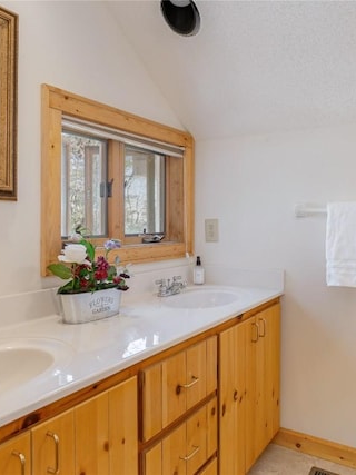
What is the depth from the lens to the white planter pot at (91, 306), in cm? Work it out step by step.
Edges: (60, 309), (121, 302)
Real size across the view ~ 22.5 cm
Apparent size = sqrt((121 - 60)**2 + (309 - 302)**2) = 61 px
Focal length ~ 350 px
Distance from the camera = focal length * real size / apparent size = 350 * 22.5 / 61 = 129.1 cm
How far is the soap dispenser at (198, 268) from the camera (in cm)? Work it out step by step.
Edges: (198, 255), (198, 284)
Real size across the view ~ 17.6 cm
Apparent size = 284 - 255 = 29 px
Distance from the camera = focal length * real size / apparent size = 350 * 17.6 / 29 = 212.4 cm
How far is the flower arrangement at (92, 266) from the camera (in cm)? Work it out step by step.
Edges: (47, 269), (126, 269)
Real size across the view ~ 29.8 cm
Apparent size = 126 - 47 = 79 px
Distance from the camera = focal length * real size / apparent size = 350 * 29.8 / 79 = 132.0 cm
